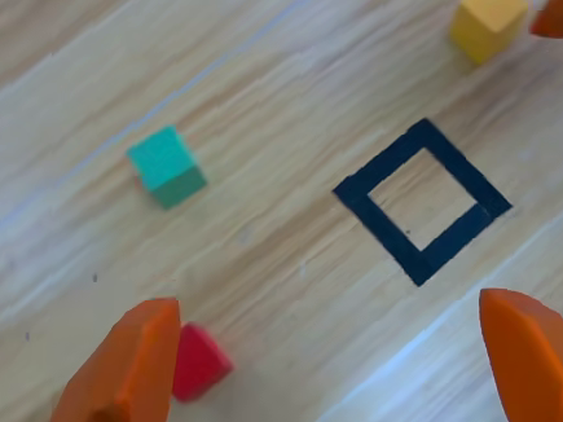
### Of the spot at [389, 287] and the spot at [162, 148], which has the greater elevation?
spot at [162, 148]

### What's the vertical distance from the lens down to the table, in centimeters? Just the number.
38.6

